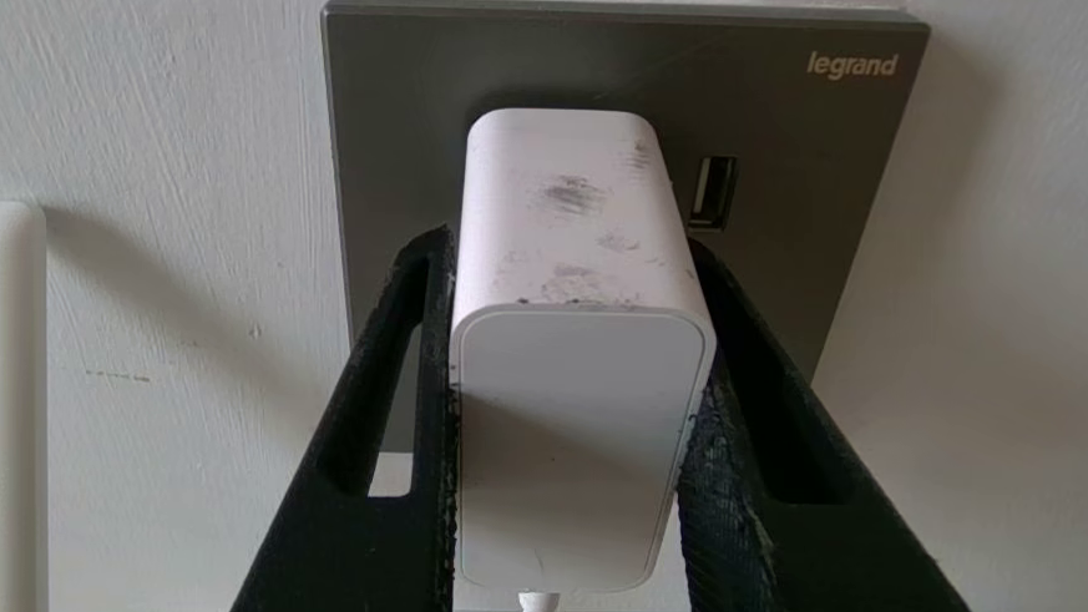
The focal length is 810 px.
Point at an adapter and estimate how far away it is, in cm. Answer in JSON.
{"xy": [577, 328], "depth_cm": 9.2}
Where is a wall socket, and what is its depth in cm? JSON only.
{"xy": [809, 156], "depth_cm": 12.6}
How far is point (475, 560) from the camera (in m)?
0.117
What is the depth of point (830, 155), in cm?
12.6
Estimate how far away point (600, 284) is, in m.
0.094
